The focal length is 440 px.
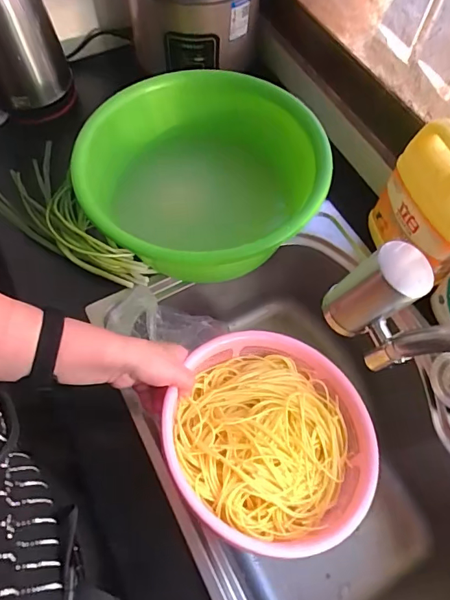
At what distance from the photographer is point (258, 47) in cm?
72.9

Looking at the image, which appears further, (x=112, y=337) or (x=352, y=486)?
(x=352, y=486)

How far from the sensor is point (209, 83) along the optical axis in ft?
2.140

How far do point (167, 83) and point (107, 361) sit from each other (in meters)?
0.431

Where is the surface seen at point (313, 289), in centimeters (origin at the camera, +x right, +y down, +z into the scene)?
(15.8, -1.9, 78.7)

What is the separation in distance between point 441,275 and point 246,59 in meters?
0.493

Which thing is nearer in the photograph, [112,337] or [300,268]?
[112,337]

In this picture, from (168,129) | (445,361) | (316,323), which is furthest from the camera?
(316,323)

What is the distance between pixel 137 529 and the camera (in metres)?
0.561

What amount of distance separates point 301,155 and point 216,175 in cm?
14.4

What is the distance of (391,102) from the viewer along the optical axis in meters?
0.665

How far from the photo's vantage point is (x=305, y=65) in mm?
717

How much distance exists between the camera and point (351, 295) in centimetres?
43.9

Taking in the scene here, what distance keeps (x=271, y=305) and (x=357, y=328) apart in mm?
401

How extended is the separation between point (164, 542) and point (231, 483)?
0.134 metres

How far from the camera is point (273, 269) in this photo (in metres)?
0.772

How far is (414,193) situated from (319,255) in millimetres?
186

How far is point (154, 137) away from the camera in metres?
0.706

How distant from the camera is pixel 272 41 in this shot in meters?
0.703

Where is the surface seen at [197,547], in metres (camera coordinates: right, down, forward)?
(-0.032, 0.293, 0.541)

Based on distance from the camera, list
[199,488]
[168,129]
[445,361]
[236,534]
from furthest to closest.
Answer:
[168,129], [445,361], [199,488], [236,534]

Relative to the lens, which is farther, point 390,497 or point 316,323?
point 316,323

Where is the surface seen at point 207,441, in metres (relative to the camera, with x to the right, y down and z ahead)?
(-0.020, 0.165, 0.528)
